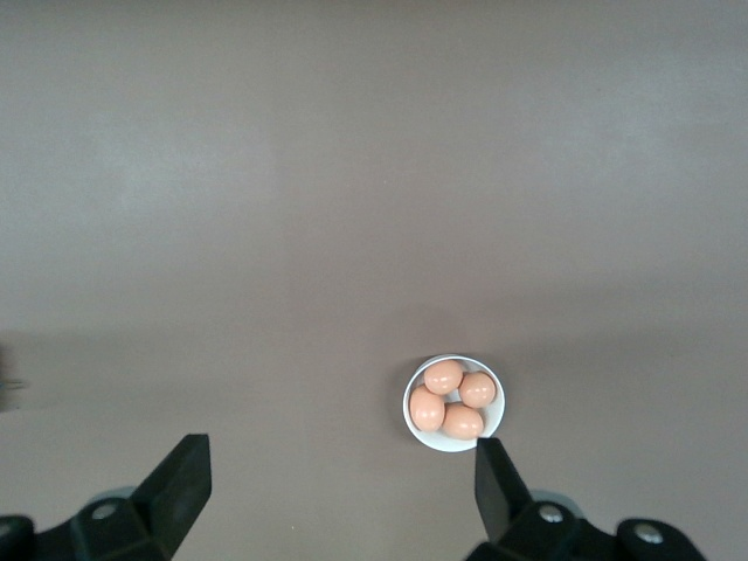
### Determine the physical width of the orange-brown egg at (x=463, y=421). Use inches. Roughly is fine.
Roughly 2 inches.

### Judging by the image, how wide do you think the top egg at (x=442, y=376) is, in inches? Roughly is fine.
Roughly 2 inches.

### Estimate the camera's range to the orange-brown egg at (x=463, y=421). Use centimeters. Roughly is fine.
Roughly 52 centimeters.

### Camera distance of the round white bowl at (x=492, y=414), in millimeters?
Roughly 534 millimeters.

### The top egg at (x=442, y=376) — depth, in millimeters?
Roughly 515 millimeters.

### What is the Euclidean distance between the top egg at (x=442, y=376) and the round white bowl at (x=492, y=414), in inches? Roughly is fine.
Roughly 3 inches.

